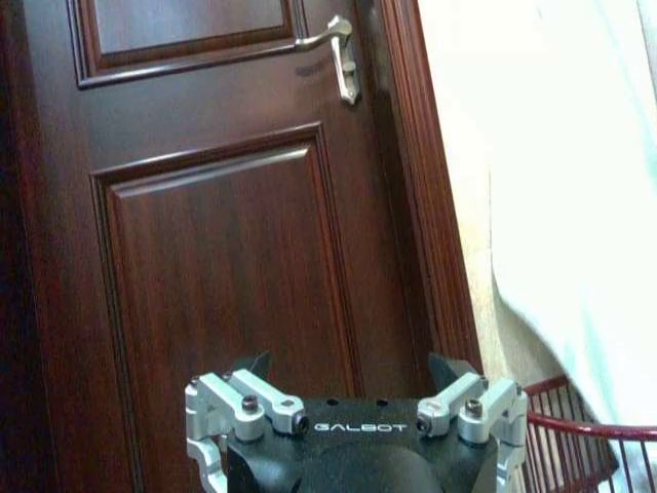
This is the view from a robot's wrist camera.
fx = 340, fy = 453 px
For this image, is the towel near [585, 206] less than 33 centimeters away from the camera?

no

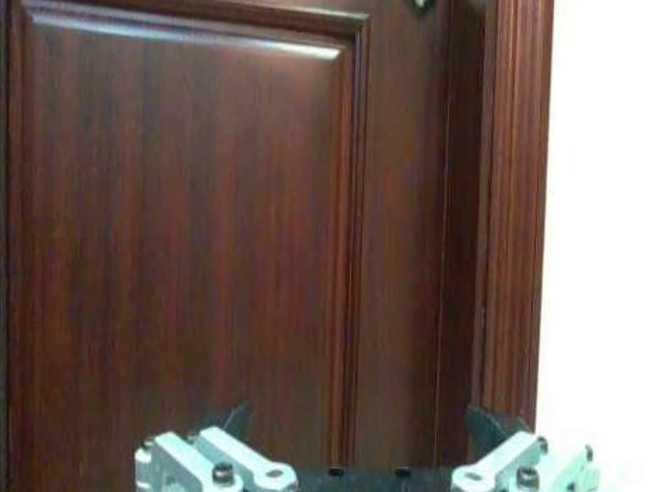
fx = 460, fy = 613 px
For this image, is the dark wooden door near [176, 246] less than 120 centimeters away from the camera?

yes

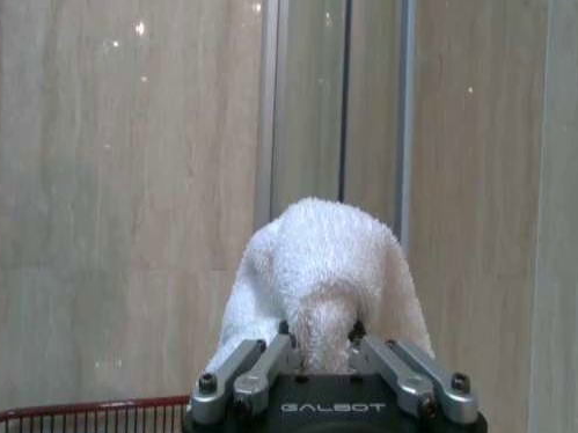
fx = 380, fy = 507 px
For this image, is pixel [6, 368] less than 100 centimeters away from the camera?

yes

